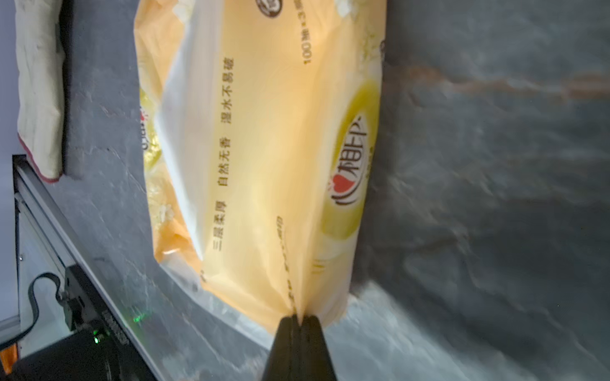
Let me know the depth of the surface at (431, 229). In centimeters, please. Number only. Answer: 10.4
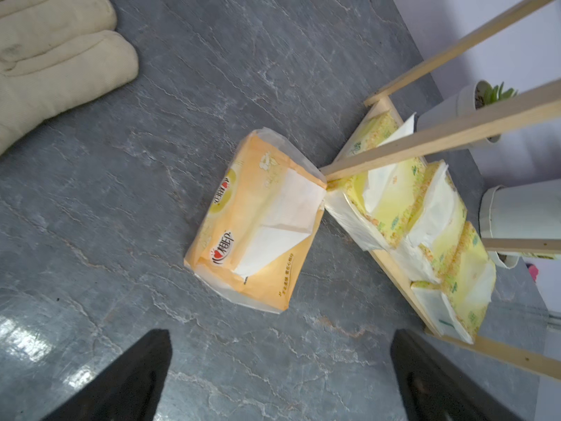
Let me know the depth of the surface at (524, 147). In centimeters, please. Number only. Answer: 47.4
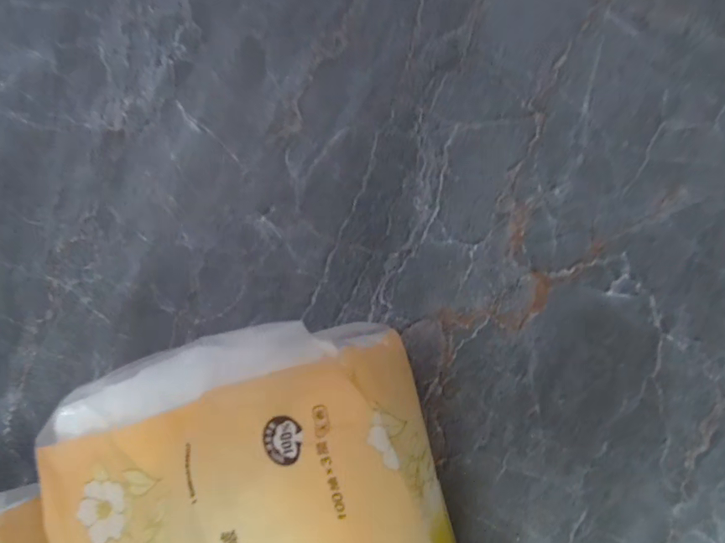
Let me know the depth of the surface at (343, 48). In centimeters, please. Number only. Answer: 16.4
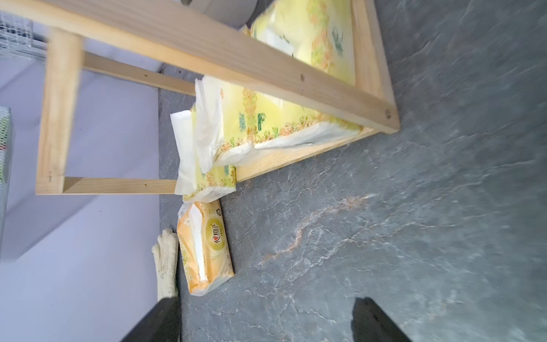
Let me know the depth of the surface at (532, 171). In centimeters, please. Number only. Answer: 15.2
